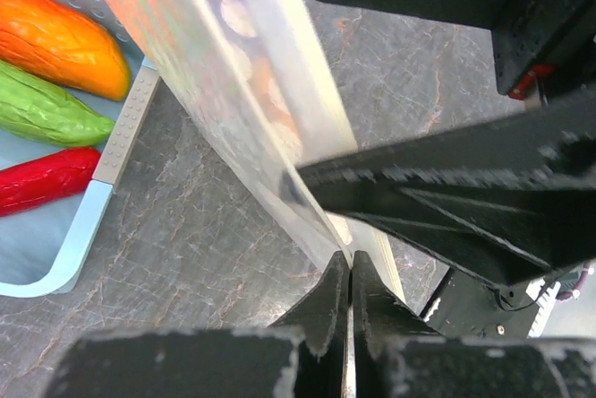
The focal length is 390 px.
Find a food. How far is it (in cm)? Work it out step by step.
Position in the image: (25, 105)
Edges: (20, 135), (45, 81)
Size in the image = √((45 - 20)² + (135 - 81)²) = 60 px
Physical size ≈ 3.9 cm
Distance from the camera = focal length × physical size / size in the image = 390 × 3.9 / 60 = 25.4 cm
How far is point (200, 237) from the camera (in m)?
0.303
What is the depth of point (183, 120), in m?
0.321
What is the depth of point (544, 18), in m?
0.130
